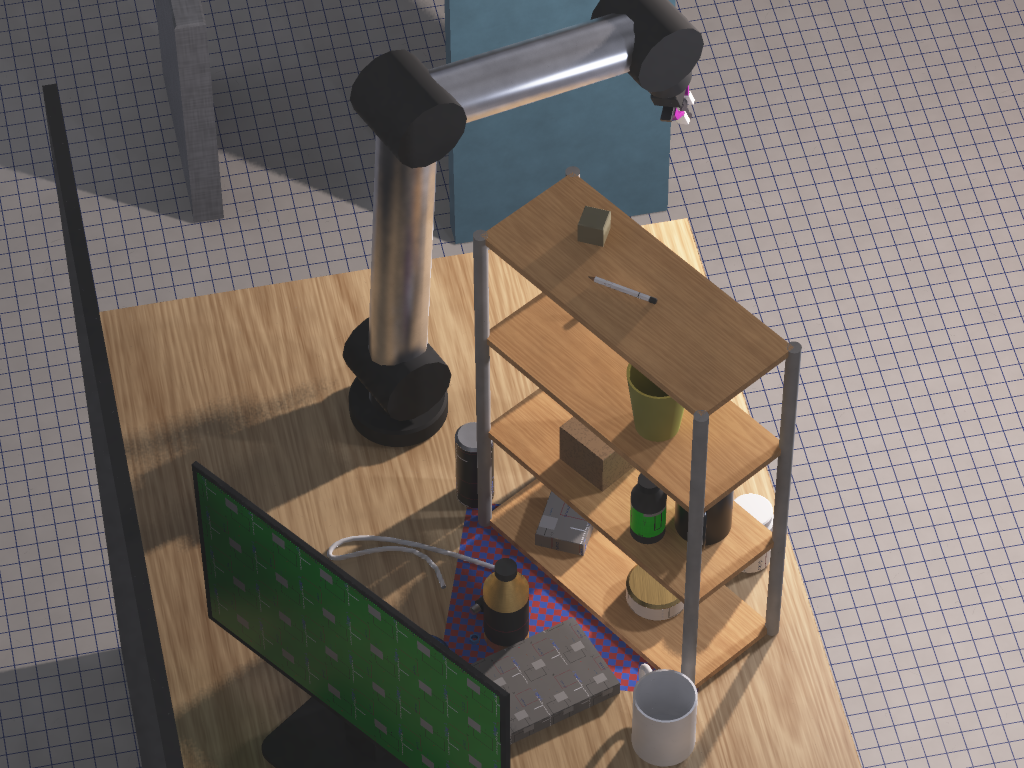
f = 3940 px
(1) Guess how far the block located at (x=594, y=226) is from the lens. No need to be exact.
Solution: 4.9 m.
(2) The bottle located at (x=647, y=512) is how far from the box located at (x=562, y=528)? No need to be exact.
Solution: 0.3 m.
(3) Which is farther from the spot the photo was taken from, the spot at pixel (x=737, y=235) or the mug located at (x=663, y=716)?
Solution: The spot at pixel (x=737, y=235).
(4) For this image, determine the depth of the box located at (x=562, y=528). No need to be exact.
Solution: 5.4 m.
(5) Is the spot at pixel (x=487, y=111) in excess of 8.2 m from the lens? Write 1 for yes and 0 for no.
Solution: 0
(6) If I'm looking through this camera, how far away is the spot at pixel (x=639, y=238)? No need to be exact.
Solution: 5.0 m.
